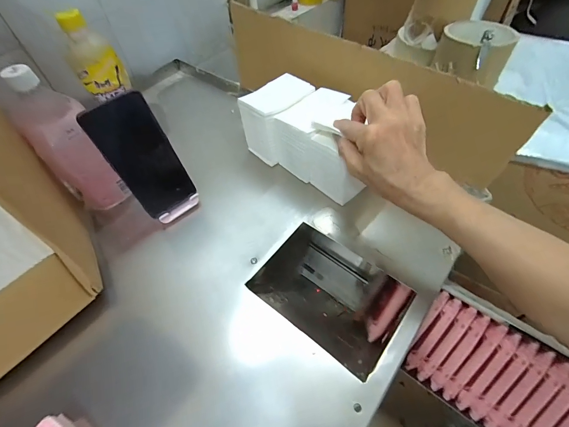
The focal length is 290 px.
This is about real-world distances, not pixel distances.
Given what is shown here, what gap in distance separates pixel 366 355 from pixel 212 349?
0.24 meters

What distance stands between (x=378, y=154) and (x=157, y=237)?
33.8cm

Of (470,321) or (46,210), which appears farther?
(470,321)

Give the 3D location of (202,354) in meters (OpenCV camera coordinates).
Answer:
(-0.129, 0.223, 0.454)

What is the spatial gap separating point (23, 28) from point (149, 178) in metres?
0.34

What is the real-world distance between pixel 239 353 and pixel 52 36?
0.60 m

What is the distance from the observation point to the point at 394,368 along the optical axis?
0.998 feet

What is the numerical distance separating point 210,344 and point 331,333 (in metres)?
0.20

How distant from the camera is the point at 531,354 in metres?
0.34

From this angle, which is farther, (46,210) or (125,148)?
(125,148)

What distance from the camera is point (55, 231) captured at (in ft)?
0.98

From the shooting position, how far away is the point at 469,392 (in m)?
0.36

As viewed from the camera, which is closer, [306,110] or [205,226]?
[306,110]

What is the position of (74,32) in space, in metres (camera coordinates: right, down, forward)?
(-0.275, -0.237, 0.376)

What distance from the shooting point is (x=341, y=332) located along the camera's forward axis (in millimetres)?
406

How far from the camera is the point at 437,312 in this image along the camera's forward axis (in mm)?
380

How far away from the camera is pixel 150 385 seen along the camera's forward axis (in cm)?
40.9

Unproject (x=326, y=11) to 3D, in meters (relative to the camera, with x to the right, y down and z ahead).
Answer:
(0.152, -0.736, 1.047)

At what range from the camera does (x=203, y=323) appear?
1.516 ft

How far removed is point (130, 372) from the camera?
0.40 m

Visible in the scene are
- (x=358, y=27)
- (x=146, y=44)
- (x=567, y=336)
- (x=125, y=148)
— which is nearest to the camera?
(x=567, y=336)

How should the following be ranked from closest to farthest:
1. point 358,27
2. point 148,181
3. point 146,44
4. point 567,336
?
point 567,336, point 148,181, point 146,44, point 358,27

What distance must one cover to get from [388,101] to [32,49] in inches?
22.77
